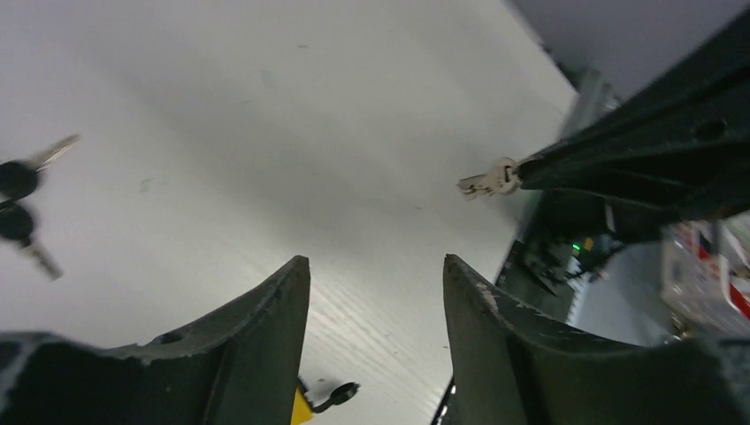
The key @ (x=17, y=220) is located 23.3 cm from the end effector's fingertips.
